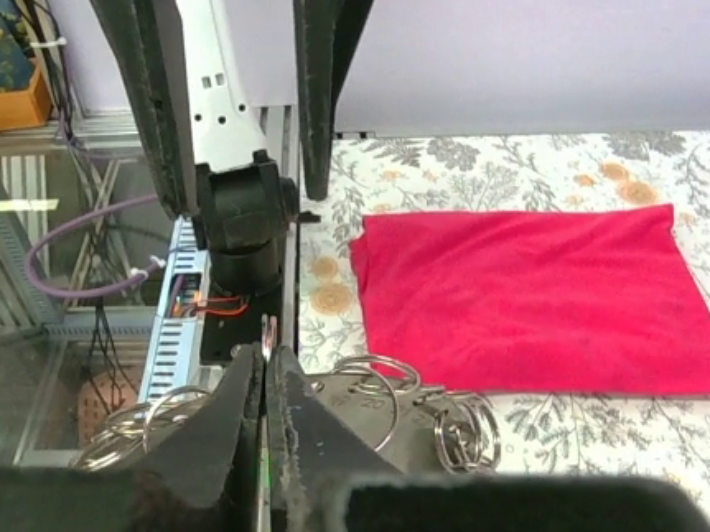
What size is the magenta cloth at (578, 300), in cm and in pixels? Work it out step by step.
Real size ≈ 29.3 cm
Edges: (361, 300), (702, 300)
Size in pixels = 702 - 361 = 341 px
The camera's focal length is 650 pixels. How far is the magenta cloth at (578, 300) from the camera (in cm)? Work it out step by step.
Distance from the camera = focal length × real size / size in pixels = 650 × 29.3 / 341 = 55.9 cm
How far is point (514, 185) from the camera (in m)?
0.699
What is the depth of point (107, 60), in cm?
79.2
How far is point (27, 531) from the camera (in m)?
0.032
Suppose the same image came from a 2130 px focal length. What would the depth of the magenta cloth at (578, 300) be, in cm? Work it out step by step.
Distance from the camera = focal length × real size / size in pixels = 2130 × 29.3 / 341 = 183.0 cm
